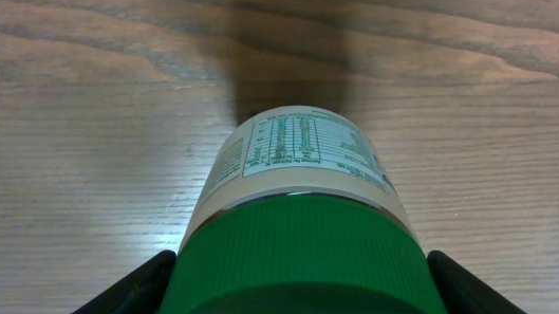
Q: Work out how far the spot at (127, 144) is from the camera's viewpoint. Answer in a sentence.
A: It's about 17.5 centimeters away.
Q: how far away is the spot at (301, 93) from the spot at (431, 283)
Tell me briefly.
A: ~11.4 centimeters
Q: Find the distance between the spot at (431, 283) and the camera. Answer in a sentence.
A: That's 7.6 centimeters.
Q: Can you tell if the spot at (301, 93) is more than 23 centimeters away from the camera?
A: No
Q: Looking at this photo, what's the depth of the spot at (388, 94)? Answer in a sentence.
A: The spot at (388, 94) sits about 17.3 centimeters away.
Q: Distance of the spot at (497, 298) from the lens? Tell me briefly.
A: 6.6 centimeters or so.
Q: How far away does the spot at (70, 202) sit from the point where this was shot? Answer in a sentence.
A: I'd estimate 18.2 centimeters.
